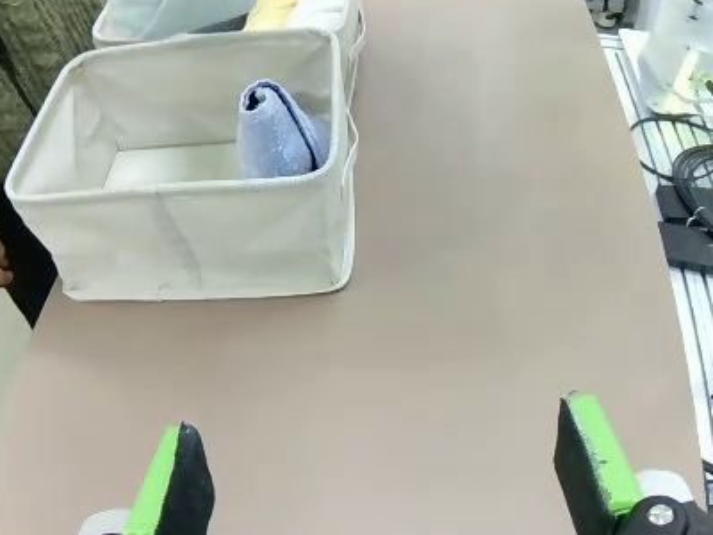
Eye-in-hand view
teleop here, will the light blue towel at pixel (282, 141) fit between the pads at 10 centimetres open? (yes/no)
yes

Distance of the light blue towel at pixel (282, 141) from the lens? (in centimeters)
roughly 48.7 centimetres

